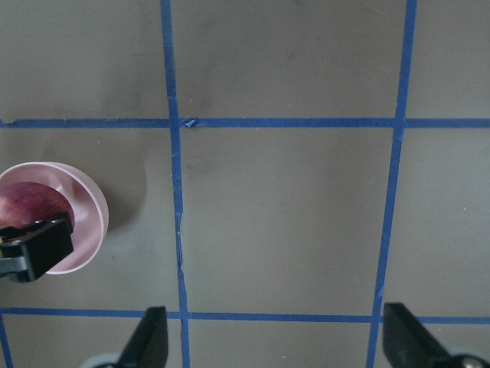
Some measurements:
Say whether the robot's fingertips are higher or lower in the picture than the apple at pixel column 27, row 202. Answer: lower
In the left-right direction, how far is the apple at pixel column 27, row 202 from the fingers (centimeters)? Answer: 21.6 centimeters to the left
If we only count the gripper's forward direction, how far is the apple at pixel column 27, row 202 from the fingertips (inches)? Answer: roughly 6.7 inches
